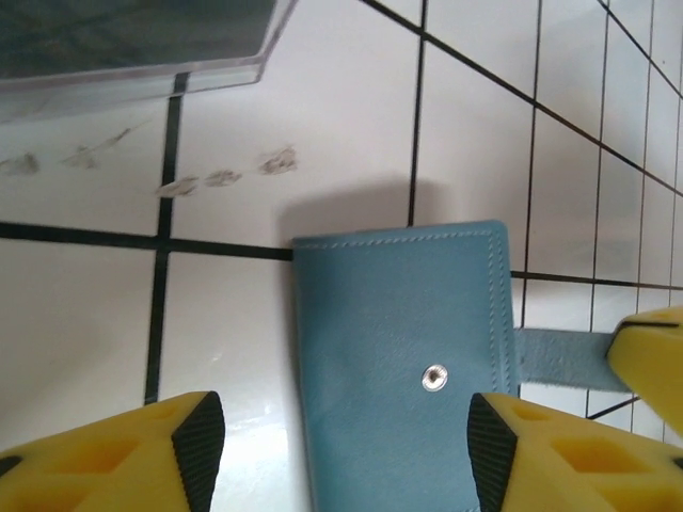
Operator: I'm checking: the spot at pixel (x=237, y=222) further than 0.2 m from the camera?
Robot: no
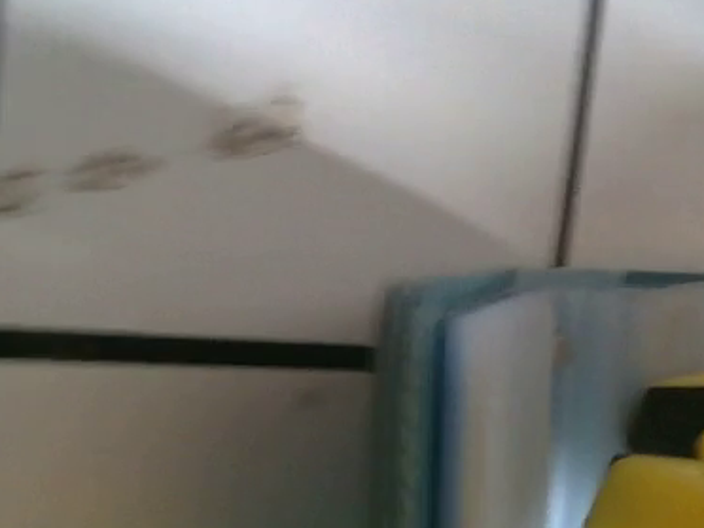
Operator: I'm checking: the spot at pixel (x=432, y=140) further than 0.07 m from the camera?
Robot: yes
